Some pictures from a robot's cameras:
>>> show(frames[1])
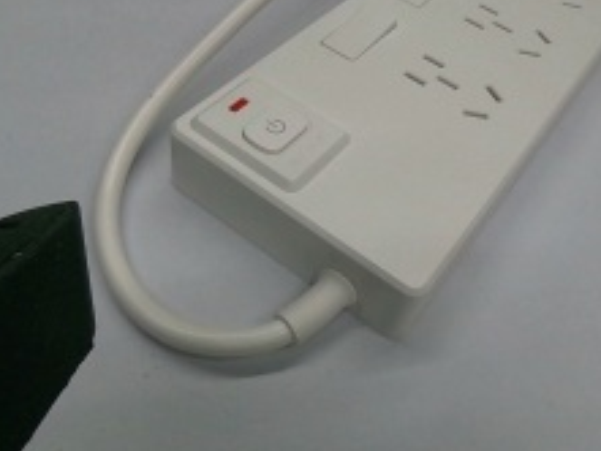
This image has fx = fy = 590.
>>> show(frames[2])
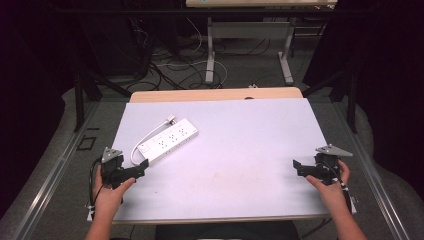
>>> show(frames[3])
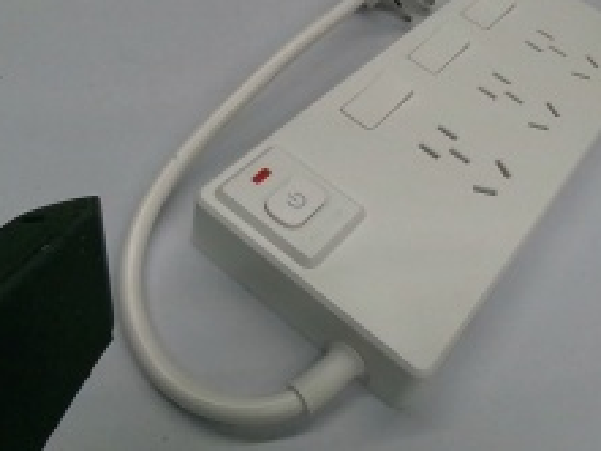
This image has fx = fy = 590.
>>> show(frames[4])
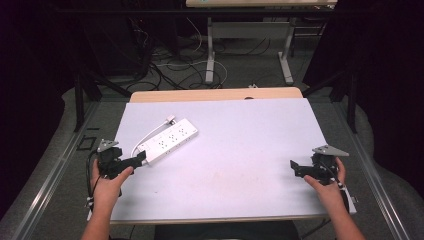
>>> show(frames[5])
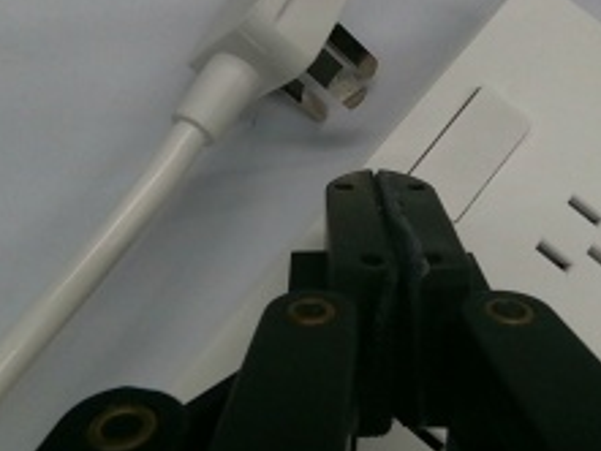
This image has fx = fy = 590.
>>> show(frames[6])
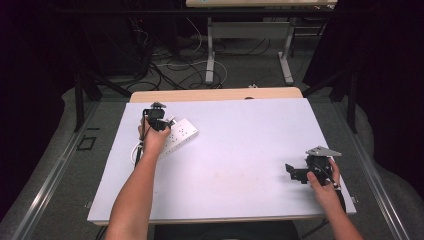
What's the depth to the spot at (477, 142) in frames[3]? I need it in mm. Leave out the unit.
209
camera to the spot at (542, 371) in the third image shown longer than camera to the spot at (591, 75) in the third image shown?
nope
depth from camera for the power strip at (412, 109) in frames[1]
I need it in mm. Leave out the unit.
185
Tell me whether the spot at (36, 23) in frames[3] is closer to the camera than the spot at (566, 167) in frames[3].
nope
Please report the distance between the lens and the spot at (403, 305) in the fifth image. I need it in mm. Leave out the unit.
81
